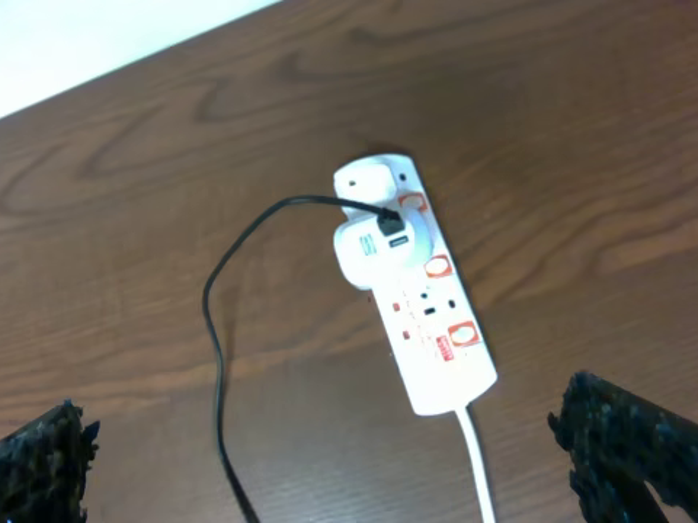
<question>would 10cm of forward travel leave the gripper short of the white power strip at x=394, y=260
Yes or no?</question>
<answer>Yes</answer>
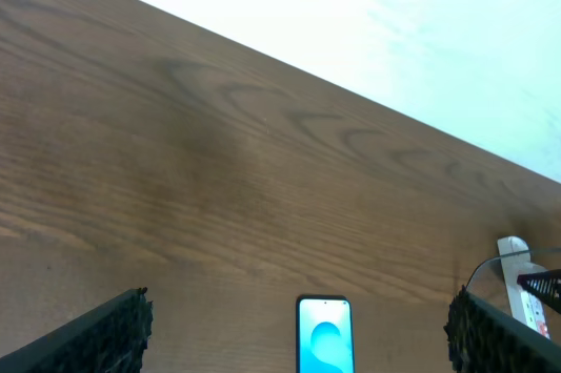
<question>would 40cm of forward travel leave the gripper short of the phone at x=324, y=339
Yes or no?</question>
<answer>No</answer>
